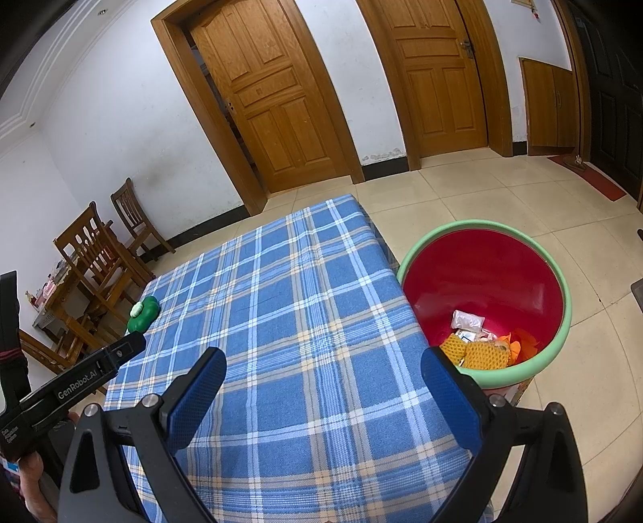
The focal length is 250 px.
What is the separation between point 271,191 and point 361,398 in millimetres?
2241

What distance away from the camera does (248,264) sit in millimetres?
414

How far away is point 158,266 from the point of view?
2138 millimetres

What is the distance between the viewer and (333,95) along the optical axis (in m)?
1.292

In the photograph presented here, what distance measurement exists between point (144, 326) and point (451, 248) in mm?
575

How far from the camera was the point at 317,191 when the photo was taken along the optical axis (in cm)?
188.1

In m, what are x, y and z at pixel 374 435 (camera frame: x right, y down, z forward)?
(0.042, 0.127, 0.169)

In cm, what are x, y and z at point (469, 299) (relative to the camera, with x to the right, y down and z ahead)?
(28.3, 3.7, 41.4)

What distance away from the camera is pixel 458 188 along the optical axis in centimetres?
131.2

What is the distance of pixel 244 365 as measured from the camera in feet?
0.878

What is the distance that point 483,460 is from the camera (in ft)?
0.135

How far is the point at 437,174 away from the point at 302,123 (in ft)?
3.579

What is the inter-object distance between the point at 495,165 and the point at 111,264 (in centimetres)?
282.2

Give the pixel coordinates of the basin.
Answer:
(558,334)

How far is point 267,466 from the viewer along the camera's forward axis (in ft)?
0.573

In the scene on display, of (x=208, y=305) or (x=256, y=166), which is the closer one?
(x=208, y=305)

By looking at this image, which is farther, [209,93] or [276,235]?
[209,93]

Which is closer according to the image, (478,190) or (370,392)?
(370,392)

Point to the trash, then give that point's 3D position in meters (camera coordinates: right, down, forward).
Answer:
(482, 346), at (0.278, 0.115, 0.352)
